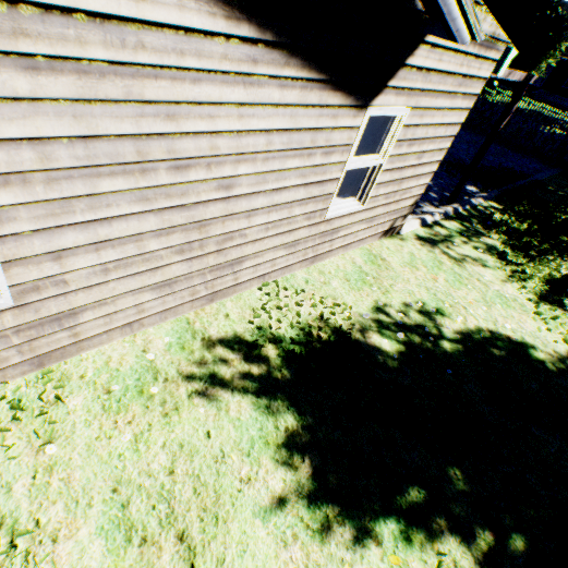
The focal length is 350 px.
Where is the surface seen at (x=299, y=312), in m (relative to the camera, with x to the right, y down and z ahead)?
(0.20, 0.40, 4.98)

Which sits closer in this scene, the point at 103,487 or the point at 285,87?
the point at 103,487

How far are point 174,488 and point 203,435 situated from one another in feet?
1.73

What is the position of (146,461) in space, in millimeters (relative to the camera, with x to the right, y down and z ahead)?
(-1247, 1606, 3063)

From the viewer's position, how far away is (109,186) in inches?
107

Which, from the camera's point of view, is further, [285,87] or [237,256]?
[237,256]

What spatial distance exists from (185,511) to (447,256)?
6.86 meters

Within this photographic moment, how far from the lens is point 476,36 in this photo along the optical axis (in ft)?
12.6

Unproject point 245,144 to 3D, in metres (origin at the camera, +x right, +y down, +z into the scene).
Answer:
(-0.38, -1.36, 3.41)

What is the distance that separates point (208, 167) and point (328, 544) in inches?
139

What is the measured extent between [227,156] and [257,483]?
3090mm

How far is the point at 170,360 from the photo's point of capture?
3.91 metres

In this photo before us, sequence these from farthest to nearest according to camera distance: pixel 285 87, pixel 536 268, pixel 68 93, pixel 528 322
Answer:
pixel 536 268
pixel 528 322
pixel 285 87
pixel 68 93

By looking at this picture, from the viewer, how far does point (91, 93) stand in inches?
88.6

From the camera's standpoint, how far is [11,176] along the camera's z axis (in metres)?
2.22

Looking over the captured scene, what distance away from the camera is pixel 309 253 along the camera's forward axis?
224 inches

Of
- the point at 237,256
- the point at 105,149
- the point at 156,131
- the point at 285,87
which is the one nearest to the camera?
the point at 105,149

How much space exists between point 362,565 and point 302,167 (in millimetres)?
3998

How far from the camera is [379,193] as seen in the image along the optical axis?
6.04m

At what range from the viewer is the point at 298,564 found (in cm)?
283

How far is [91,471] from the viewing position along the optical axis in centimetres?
288

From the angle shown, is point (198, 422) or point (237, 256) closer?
point (198, 422)

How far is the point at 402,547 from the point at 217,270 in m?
3.38
